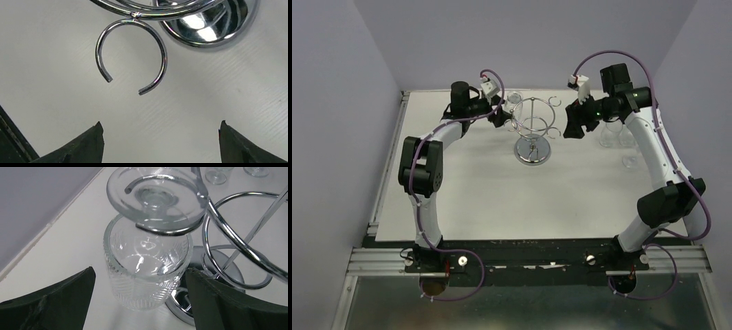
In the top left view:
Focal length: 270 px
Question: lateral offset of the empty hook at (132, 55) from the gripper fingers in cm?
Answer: 5.2 cm left

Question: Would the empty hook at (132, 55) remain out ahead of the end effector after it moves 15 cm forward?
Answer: Yep

